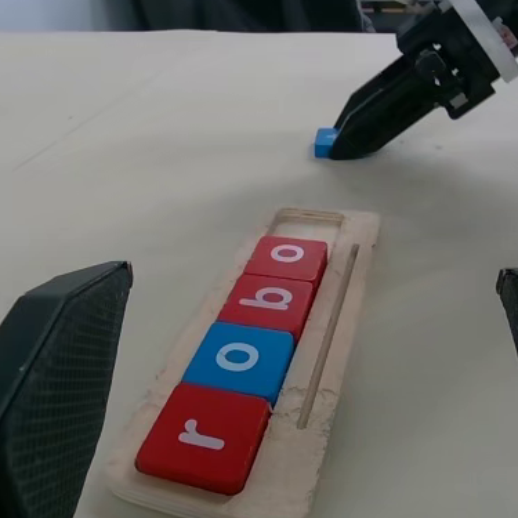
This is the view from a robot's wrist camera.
Which is closer to where the photo was taken from, the thin groove at pixel (355, 247) or the red block at pixel (202, 441)?
red block
What's the minimum gripper opening that fits around the red block at pixel (202, 441)? Use cm. Just the number.
3.2
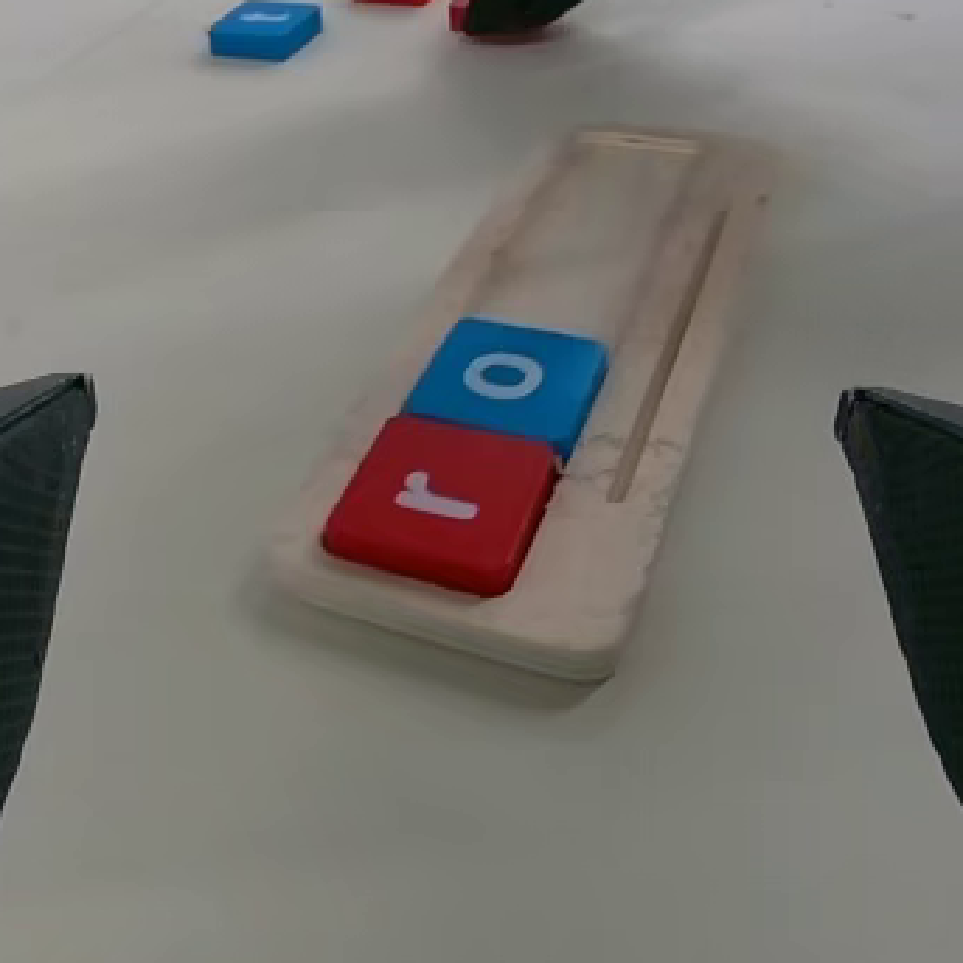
Which is closer to where the photo was taken from, the red block at pixel (442, 506) or the thin groove at pixel (700, 276)?
red block
